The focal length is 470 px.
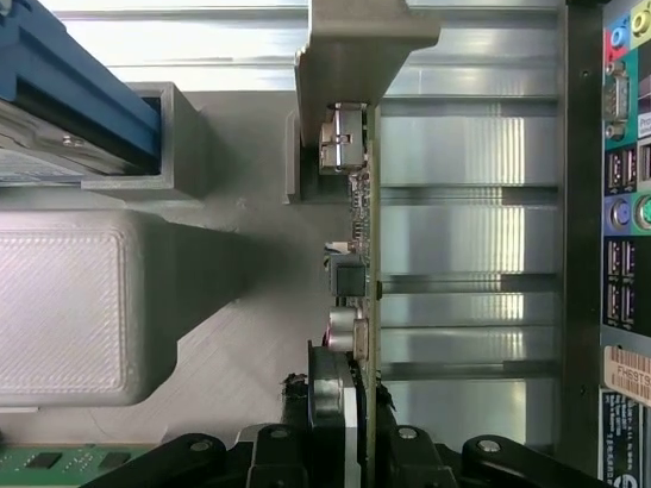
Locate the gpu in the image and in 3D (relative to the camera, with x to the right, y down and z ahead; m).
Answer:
(354, 263), at (0.008, 0.006, 0.132)

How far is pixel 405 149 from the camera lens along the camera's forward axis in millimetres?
211

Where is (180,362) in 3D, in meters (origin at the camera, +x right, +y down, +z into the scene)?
(-0.064, 0.052, 0.203)

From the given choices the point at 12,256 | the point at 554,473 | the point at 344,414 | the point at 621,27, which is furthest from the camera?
the point at 621,27

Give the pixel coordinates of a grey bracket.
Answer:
[351,36]

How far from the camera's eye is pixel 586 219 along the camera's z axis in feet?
0.644

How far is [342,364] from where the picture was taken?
0.422 feet

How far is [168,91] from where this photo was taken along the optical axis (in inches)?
6.43

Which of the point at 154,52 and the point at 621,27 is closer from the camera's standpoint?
the point at 621,27

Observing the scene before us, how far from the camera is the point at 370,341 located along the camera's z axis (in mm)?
121

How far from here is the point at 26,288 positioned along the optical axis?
0.063 metres

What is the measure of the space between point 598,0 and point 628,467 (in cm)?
19.4

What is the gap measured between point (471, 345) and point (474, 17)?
14.7 centimetres

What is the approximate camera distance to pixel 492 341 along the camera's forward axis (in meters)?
0.212

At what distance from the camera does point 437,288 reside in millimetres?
212

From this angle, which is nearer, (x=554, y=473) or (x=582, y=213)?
(x=554, y=473)

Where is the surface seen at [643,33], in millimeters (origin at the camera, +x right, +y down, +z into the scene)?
(116, -76, 174)

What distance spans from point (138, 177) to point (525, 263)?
0.166 m

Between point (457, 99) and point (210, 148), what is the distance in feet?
0.366
